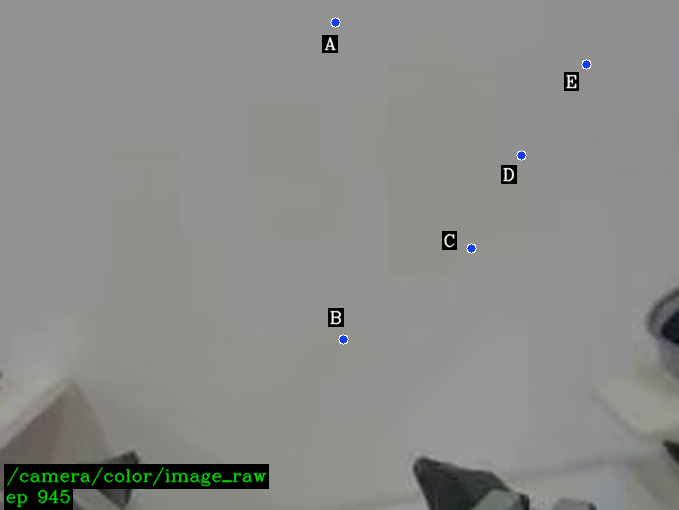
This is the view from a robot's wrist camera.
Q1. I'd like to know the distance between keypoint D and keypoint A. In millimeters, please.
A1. 218 millimetres

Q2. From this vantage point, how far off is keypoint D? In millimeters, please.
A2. 714 millimetres

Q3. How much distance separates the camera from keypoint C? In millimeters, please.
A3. 721 millimetres

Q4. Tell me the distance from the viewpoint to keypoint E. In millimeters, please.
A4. 708 millimetres

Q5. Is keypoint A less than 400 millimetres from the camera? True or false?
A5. false

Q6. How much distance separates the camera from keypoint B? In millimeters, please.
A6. 729 millimetres

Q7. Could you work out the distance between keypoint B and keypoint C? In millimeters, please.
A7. 154 millimetres

